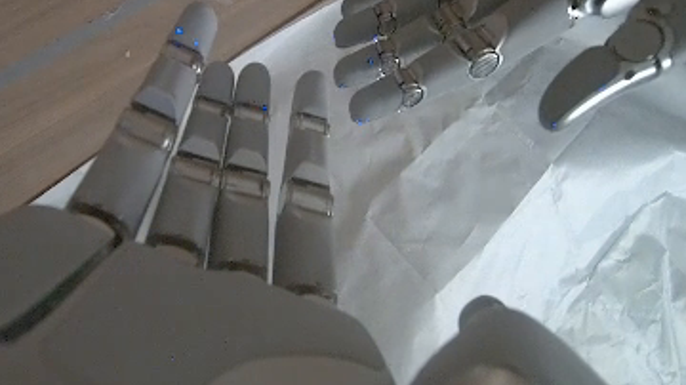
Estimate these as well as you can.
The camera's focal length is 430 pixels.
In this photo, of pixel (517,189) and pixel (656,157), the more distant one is pixel (656,157).
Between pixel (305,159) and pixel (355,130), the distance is 43.1 cm.
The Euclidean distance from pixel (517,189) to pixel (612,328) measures 25.0 cm.
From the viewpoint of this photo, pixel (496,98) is 60.5 cm away.
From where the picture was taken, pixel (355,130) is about 54.0 cm away.
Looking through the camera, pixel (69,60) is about 24.3 cm away.
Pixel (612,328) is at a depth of 65.8 cm.
